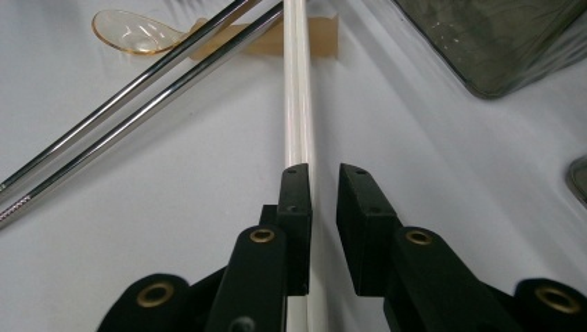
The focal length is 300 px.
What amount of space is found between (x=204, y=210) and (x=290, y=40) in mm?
82

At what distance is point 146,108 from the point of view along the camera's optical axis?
143 millimetres

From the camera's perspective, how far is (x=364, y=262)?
0.071 m

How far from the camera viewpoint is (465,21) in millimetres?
129

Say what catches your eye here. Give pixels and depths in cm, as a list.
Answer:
- white chopsticks (299, 104): 11.2 cm

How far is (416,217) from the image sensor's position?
0.407 feet

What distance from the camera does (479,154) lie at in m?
0.132

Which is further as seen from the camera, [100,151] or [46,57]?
[46,57]

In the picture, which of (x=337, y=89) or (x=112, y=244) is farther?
(x=337, y=89)

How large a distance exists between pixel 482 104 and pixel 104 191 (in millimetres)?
182

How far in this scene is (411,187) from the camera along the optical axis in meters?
0.129

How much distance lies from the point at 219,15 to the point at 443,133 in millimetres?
122

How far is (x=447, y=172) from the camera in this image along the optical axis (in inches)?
5.13

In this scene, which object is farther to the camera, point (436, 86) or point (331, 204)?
point (436, 86)

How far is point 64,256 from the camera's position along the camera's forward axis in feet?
0.423

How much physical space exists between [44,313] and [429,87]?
0.643 ft

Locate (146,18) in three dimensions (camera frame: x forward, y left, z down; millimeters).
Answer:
(172, 85, -86)

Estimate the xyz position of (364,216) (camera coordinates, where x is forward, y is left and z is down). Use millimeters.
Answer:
(70, -17, 11)
